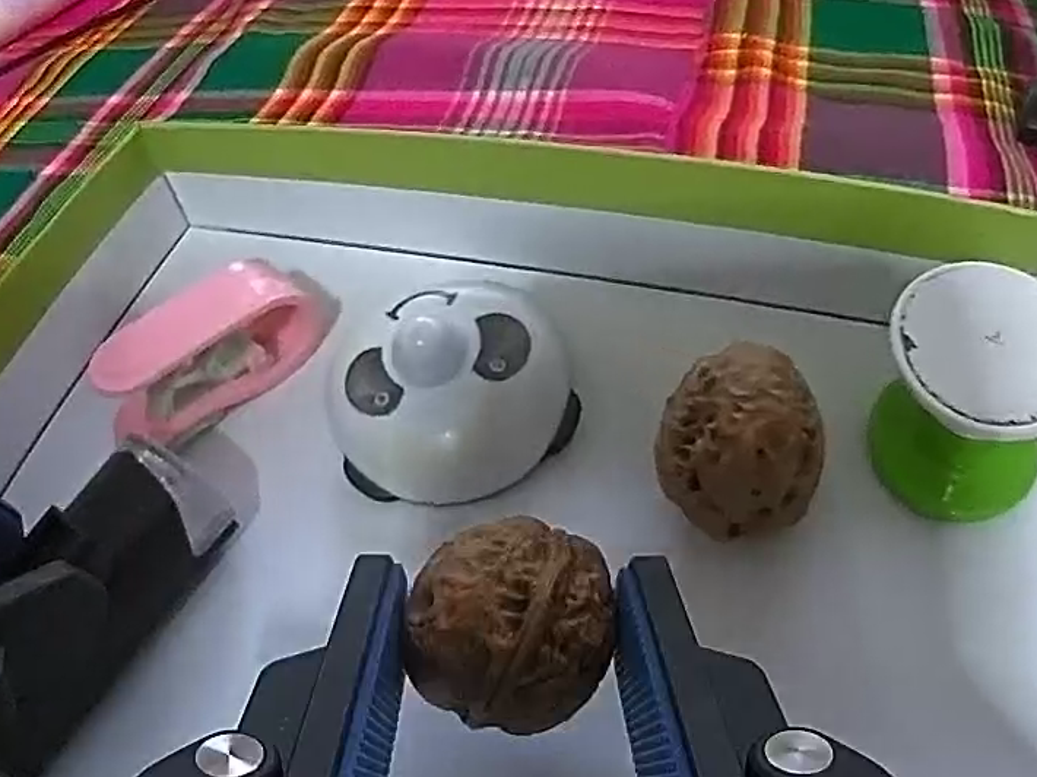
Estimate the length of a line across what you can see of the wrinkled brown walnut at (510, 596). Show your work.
Real span ≈ 2.8 cm
Edges: (504, 729), (514, 517)
Span in the image = √((514 − 504)² + (729 − 517)²) = 212 px
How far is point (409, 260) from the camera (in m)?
0.200
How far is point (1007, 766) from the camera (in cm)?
11.1
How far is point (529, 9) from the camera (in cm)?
27.5
